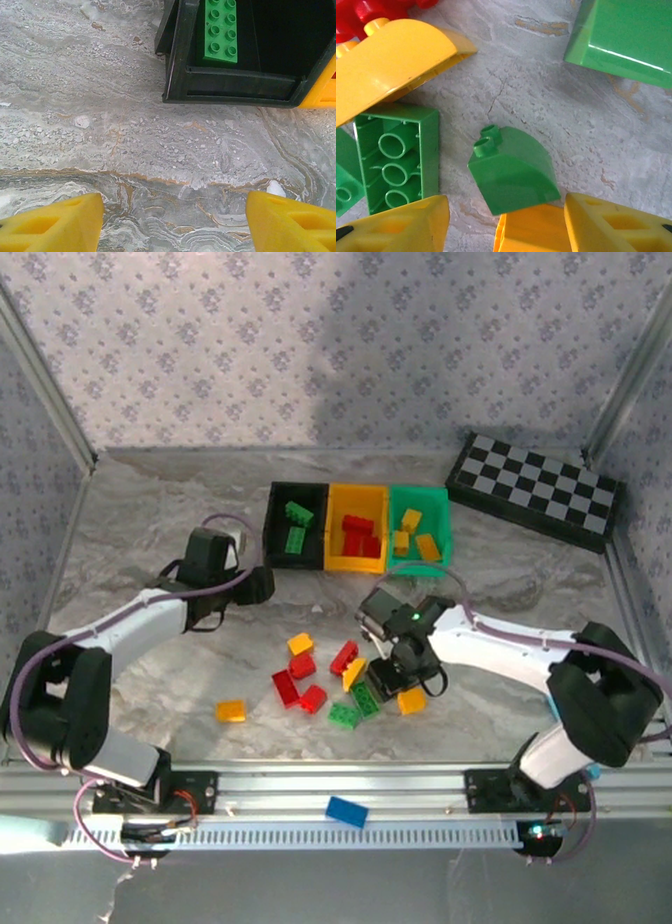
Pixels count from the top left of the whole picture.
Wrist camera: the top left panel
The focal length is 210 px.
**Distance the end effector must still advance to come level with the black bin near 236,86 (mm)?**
Around 85 mm to go.

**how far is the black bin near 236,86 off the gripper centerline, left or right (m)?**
Should be 0.047 m to the right.

